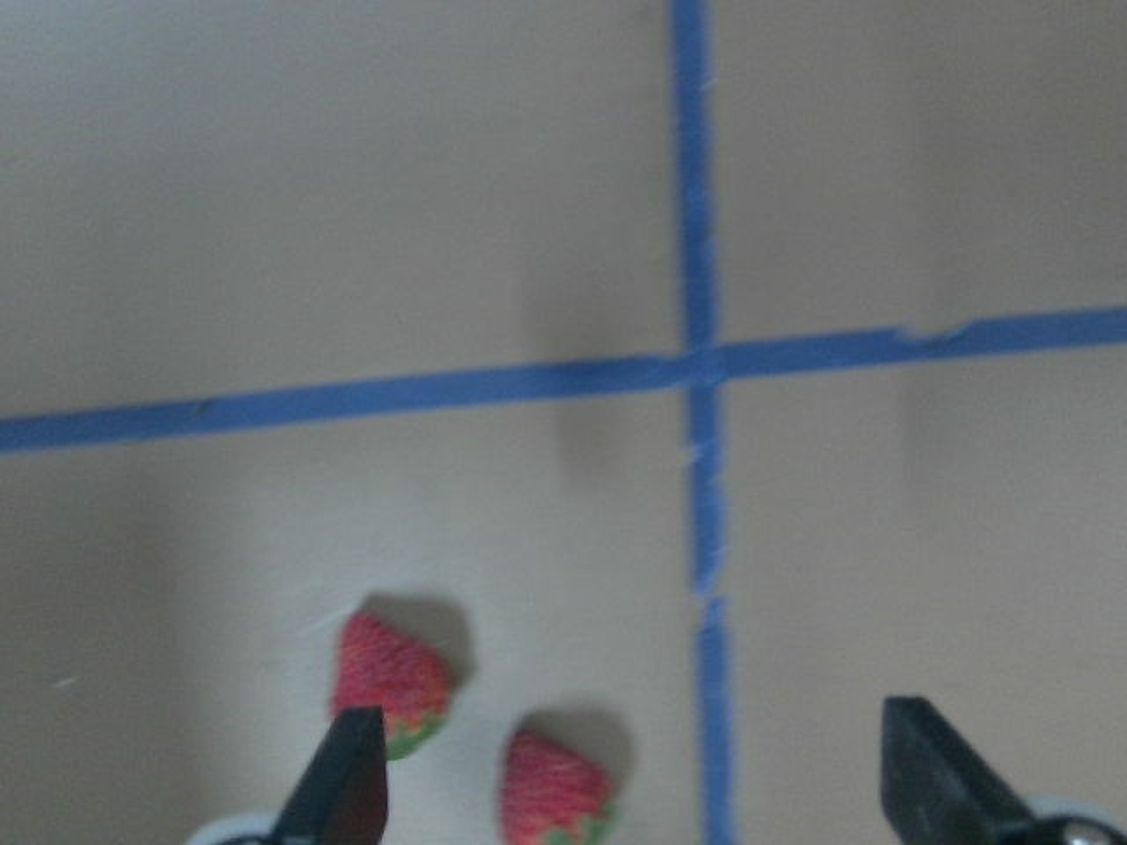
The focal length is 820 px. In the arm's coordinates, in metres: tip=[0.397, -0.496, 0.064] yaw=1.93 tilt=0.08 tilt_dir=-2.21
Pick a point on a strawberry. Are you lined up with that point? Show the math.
Strawberry: at (384, 669)
Where the gripper would land: (623, 621)
Gap right in the image ≈ -0.066 m
Gap up in the image ≈ -0.010 m
Image right, in the arm's axes = (cos(yaw), sin(yaw)) = (cos(1.93), sin(1.93)) = (-0.352, 0.936)
Image up, in the arm's axes = (-sin(yaw), cos(yaw)) = (-0.936, -0.352)
Move = gap right · image right + gap up · image up = -0.066 · (-0.352, 0.936) + (-0.010) · (-0.936, -0.352) = (0.033, -0.058) m
Goal = tip + move = (0.397, -0.496) + (0.033, -0.058) = (0.430, -0.554) m
Distance to move = √(0.033² + (-0.058)²) = 0.067 m
Lined up (within 0.02 m)? 0.067 ≥ 0.02, so no
